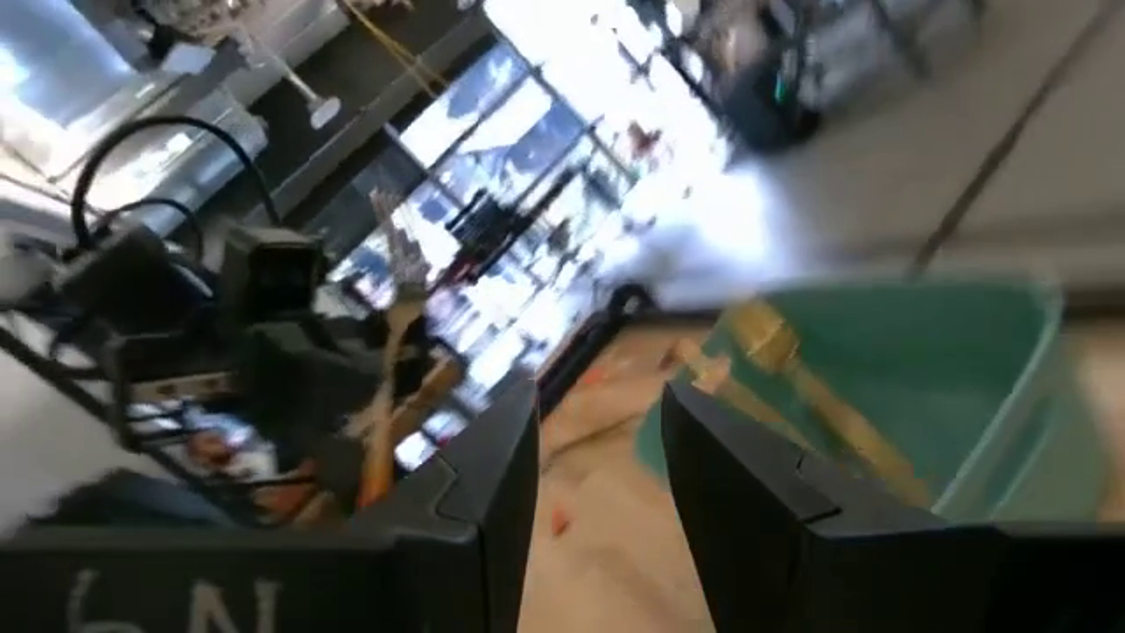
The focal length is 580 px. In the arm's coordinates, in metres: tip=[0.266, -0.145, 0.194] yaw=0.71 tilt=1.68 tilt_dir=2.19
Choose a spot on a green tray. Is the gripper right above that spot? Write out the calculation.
Green tray: pixel (939, 352)
Going straight down, the gripper lands: below the image
Offset right in the image ≈ 0.108 m
Offset up in the image ≈ 0.175 m
Image right, in the arm's axes = (cos(yaw), sin(yaw)) = (cos(0.71), sin(0.71)) = (0.758, 0.652)
Image up, in the arm's axes = (-sin(yaw), cos(yaw)) = (-0.652, 0.758)
Move = offset right · image right + offset up · image up = 0.108 · (0.758, 0.652) + 0.175 · (-0.652, 0.758) = (-0.032, 0.203) m
New position = tip + move = (0.266, -0.145) + (-0.032, 0.203) = (0.234, 0.058) m
Distance to move = √((-0.032)² + 0.203²) = 0.206 m
Lined up (within 0.02 m)? 0.206 ≥ 0.02, so no
